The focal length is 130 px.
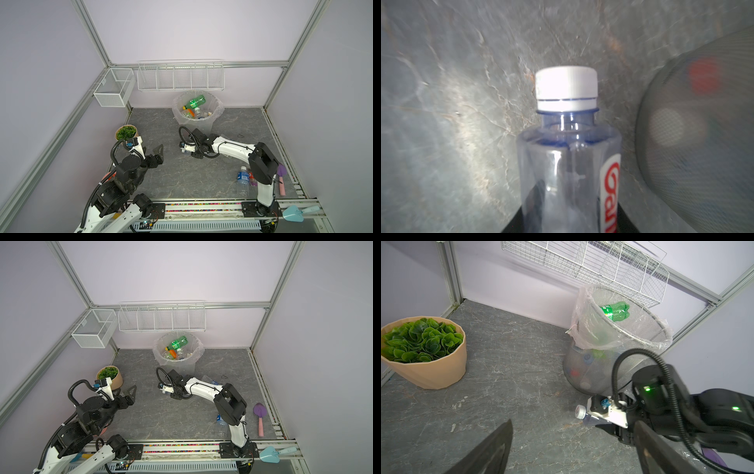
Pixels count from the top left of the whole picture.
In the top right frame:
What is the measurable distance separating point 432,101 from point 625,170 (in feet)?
0.722

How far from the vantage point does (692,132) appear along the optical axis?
0.355ft

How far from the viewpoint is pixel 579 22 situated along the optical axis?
0.474 feet

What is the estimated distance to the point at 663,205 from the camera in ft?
0.621

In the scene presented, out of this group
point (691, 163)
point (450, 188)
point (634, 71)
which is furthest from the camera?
point (634, 71)

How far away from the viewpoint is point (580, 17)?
14.4 centimetres

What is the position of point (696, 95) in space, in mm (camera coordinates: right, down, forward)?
(108, -13, 112)

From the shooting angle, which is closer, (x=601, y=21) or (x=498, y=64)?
(x=498, y=64)

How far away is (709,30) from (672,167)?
0.198 meters

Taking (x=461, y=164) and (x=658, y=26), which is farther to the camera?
(x=658, y=26)

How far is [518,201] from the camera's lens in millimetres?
143

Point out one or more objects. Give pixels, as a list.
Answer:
- clear bottle (568,161)

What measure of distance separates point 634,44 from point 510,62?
147 mm

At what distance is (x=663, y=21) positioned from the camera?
0.552 feet

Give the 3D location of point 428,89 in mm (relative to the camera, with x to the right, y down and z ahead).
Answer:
(-128, -19, 119)

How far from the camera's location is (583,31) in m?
0.146

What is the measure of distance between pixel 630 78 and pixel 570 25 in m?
0.091

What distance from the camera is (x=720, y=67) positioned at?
0.105 meters
